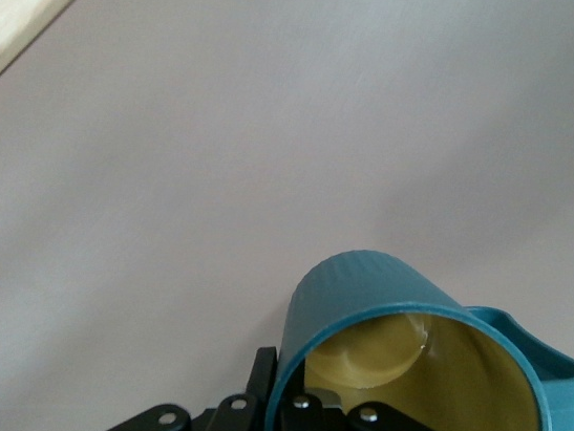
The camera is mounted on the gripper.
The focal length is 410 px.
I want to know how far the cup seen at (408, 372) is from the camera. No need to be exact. 19 centimeters.
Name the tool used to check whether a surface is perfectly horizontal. a spirit level
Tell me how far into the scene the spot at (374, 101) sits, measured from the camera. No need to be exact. 31 centimeters.
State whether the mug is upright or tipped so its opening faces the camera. tipped, opening facing the camera
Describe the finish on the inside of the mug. smooth and glossy
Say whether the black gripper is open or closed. at least partly open
